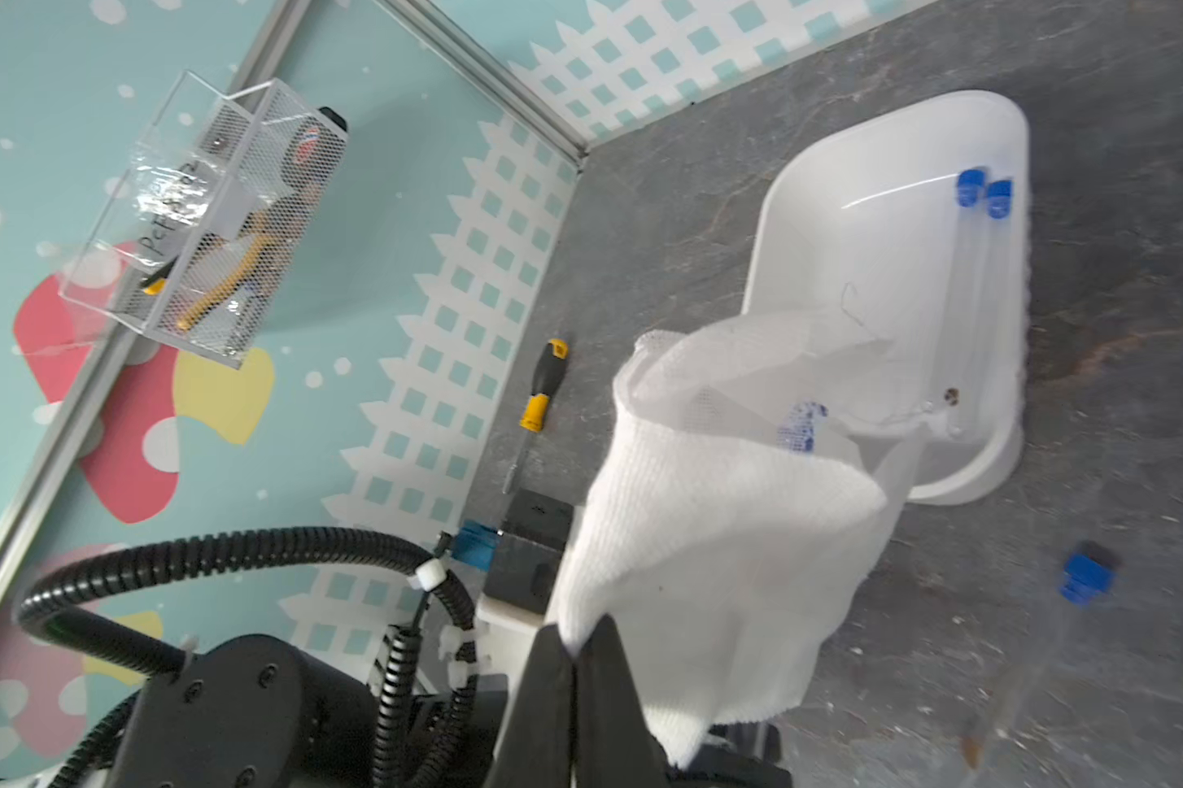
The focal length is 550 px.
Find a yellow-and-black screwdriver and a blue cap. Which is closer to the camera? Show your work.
Yellow-and-black screwdriver: at (556, 355), depth ≈ 65.7 cm
Blue cap: at (968, 185), depth ≈ 37.1 cm
Depths: 37.1 < 65.7
Answer: blue cap
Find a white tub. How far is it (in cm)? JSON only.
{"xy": [860, 237], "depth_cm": 43.0}
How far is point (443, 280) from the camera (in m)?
0.791
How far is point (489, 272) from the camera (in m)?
0.837
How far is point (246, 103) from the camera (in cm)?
56.5
